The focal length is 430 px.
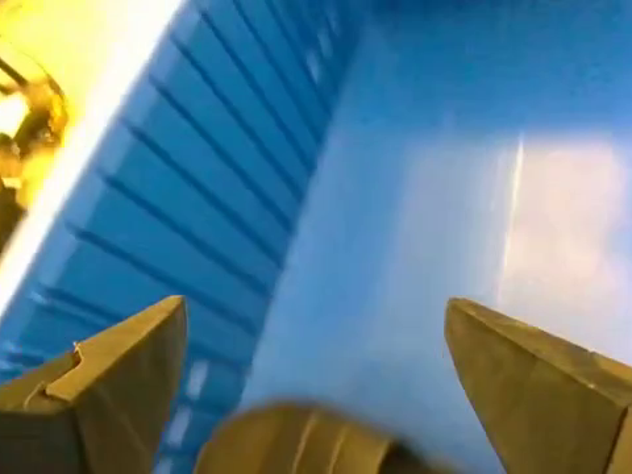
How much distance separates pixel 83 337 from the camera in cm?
21.3

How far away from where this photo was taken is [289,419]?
0.272 m

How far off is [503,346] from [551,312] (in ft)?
0.769

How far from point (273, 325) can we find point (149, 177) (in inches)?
6.54

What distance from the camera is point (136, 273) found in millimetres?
241

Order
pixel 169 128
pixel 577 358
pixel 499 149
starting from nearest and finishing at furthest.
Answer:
pixel 577 358 < pixel 169 128 < pixel 499 149

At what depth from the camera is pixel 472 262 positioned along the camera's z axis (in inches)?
12.74

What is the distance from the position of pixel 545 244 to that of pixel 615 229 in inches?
1.59

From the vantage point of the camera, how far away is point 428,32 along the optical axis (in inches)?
17.26

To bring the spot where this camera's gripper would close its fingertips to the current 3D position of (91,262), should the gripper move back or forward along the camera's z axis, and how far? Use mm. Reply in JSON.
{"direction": "forward", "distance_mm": 106}

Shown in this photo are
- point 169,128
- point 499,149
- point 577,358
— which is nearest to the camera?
point 577,358

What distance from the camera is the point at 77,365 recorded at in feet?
0.213

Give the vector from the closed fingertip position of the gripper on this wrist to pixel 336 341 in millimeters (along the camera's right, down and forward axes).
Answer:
(15, 61, 222)

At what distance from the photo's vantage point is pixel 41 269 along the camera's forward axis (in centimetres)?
19.5

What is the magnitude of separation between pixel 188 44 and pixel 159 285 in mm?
155

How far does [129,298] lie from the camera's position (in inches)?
9.35

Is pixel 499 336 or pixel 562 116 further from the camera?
pixel 562 116

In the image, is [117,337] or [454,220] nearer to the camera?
[117,337]

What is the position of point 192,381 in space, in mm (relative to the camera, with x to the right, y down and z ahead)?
(-85, 99, 286)

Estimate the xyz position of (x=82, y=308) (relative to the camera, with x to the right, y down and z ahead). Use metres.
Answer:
(-0.123, 0.038, 0.213)

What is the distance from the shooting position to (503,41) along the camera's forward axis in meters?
0.397

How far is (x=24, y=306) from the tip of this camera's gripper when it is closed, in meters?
0.161

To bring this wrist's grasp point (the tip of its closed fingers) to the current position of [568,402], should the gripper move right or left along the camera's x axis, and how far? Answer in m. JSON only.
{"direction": "right", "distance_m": 0.040}

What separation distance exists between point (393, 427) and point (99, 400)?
0.264 metres

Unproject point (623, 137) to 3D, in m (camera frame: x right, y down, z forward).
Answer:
(0.214, -0.070, 0.317)

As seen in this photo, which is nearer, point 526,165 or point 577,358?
point 577,358

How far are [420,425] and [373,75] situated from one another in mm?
328
